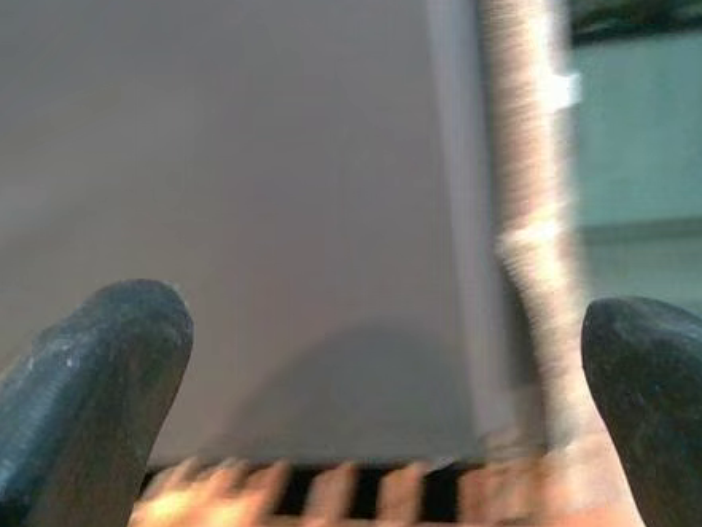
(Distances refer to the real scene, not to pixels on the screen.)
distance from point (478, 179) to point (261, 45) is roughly 6 inches
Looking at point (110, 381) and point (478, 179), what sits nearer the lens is point (110, 381).
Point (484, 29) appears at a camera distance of 13 inches.
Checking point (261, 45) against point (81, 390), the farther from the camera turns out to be point (261, 45).
